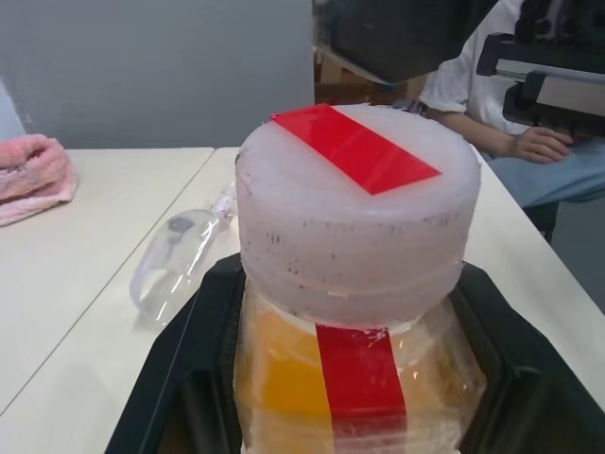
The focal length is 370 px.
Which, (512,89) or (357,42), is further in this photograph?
(512,89)

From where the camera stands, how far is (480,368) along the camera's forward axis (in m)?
0.06

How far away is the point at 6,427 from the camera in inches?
8.52

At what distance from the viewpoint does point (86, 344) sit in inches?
10.54

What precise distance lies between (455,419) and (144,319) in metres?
0.27

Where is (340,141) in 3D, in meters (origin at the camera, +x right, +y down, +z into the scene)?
(0.006, -0.016, 0.067)

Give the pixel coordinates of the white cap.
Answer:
[358, 203]

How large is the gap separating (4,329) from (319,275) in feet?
1.09

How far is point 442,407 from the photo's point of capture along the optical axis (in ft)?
0.20

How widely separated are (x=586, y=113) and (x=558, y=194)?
91.3 centimetres

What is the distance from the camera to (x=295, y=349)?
6.1 centimetres

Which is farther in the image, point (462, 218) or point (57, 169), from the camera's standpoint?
point (57, 169)

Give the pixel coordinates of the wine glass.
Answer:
(180, 260)

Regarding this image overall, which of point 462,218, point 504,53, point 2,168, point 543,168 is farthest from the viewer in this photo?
point 543,168

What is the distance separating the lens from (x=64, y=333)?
277 millimetres

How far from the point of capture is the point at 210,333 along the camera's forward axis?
6.2cm

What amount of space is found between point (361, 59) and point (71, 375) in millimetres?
273

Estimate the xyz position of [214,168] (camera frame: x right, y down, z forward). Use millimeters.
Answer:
(-128, -86, 528)

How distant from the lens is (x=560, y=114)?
0.10 meters
